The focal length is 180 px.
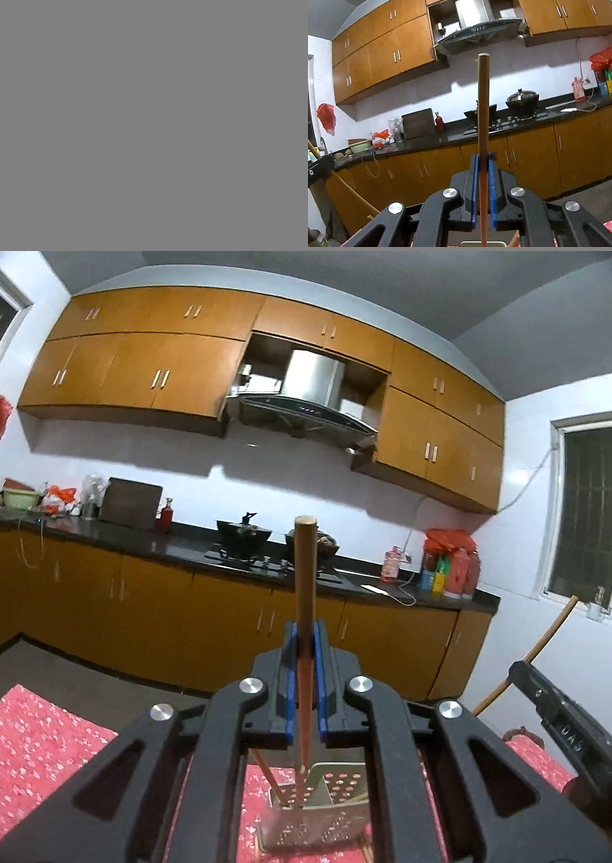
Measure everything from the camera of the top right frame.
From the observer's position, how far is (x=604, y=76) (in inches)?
54.82

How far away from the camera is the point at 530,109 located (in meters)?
1.47

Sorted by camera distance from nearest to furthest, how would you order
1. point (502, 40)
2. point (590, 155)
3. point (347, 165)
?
point (590, 155), point (347, 165), point (502, 40)

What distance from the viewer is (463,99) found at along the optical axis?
1.94 metres

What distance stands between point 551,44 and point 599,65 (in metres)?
0.59

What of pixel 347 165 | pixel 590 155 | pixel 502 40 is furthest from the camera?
pixel 502 40

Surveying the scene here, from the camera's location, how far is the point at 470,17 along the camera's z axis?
58.95 inches

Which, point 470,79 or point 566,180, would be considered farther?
point 470,79

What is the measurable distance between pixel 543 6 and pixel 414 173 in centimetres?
198.9

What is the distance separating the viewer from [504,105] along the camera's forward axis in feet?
5.99

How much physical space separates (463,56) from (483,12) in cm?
56.1

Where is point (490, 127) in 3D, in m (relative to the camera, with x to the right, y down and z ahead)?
(0.257, 0.032, 1.445)

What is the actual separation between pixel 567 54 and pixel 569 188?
142.0cm

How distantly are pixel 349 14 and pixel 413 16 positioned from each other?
1.22 metres

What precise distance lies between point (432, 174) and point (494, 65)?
1274mm

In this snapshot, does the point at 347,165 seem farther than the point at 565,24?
Yes

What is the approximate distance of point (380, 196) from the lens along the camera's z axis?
5.635ft

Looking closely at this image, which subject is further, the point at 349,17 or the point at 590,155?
the point at 349,17

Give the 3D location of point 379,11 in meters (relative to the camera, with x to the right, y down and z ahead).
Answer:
(-1.035, -1.313, 1.669)

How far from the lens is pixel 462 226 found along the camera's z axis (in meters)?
0.07

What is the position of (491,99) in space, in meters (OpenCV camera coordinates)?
(0.339, -0.253, 1.862)

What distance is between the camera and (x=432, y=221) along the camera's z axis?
0.201ft

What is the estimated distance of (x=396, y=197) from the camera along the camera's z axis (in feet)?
5.43
